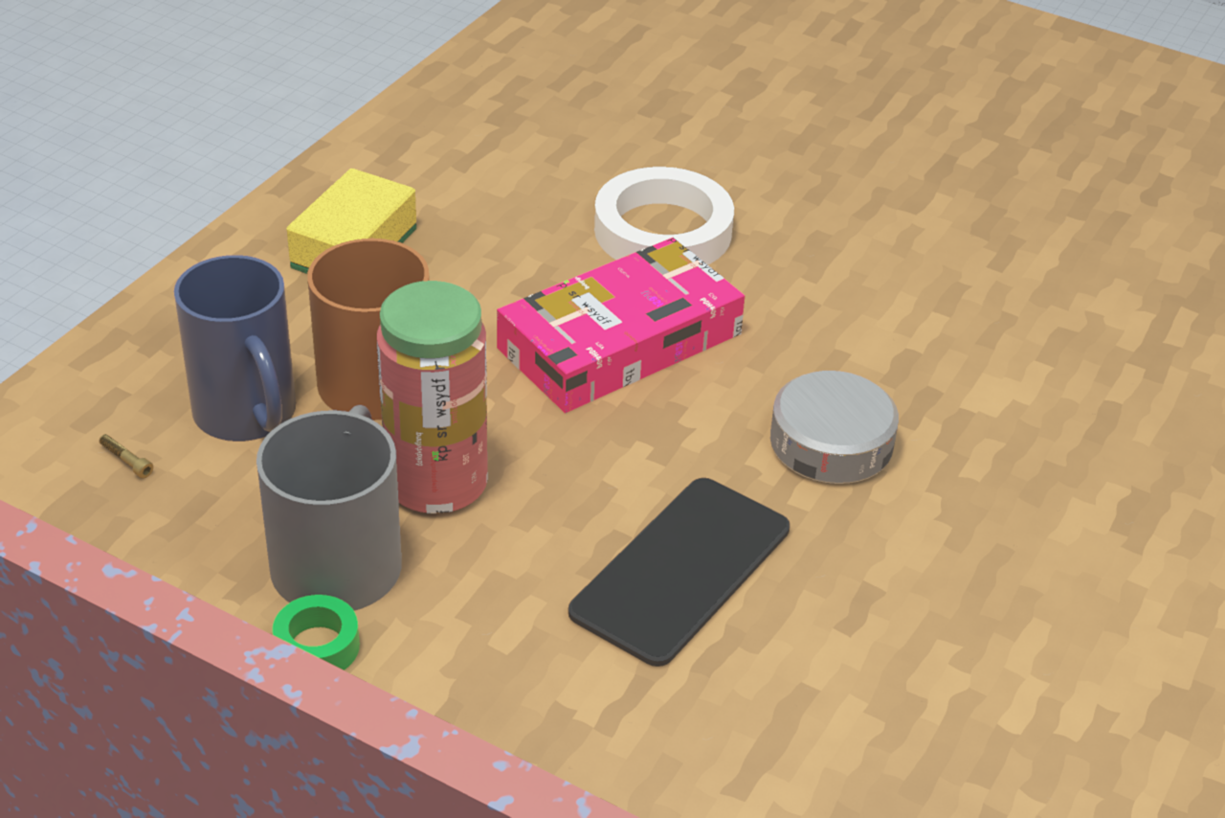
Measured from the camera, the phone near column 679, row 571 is 1.19 m away.
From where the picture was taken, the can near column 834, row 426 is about 1.26 m away.
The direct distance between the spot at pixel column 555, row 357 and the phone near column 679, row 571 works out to 0.19 m.
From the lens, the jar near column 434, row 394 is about 1.16 m away.
